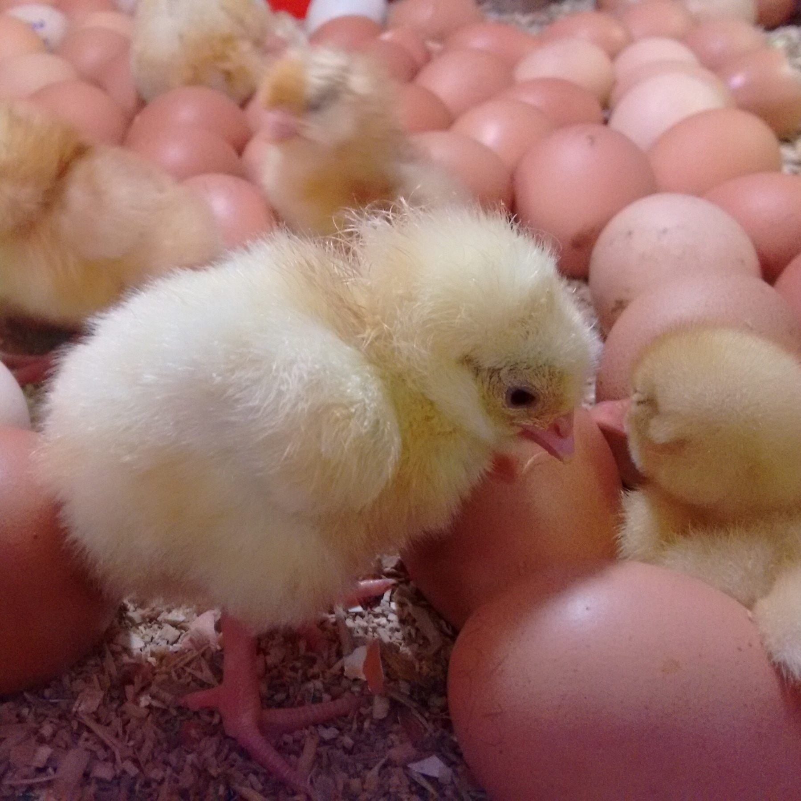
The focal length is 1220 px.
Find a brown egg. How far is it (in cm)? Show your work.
Location: (522, 525)
Edges: (424, 592), (613, 463)
Apparent span = √((613 − 424)² + (592 − 463)²) = 229 px
True span ≈ 4.2 cm
Depth = focal length × true span ÷ apparent span = 1220 × 4.2 ÷ 229 = 22.4 cm
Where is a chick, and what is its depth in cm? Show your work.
Location: (305, 420)
Edges: (84, 552), (553, 268)
Apparent span = √((553 − 84)² + (552 − 268)²) = 548 px
True span ≈ 9.1 cm
Depth = focal length × true span ÷ apparent span = 1220 × 9.1 ÷ 548 = 20.3 cm
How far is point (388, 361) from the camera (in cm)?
20.5
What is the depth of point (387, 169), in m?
0.296
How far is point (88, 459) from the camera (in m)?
0.203
